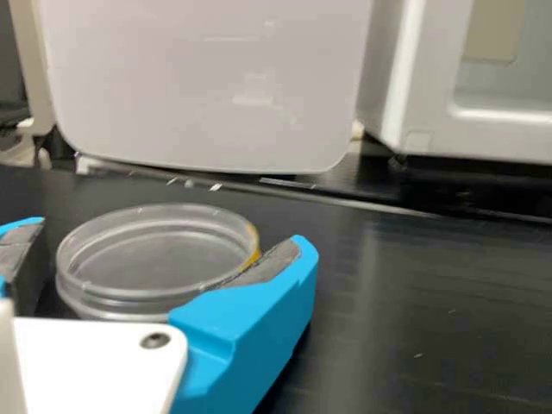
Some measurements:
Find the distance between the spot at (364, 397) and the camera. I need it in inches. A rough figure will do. 5
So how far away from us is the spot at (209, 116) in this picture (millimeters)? 346
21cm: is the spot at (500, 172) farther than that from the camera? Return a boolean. True
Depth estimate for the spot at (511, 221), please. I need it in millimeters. 310
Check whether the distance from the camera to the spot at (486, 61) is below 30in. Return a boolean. True
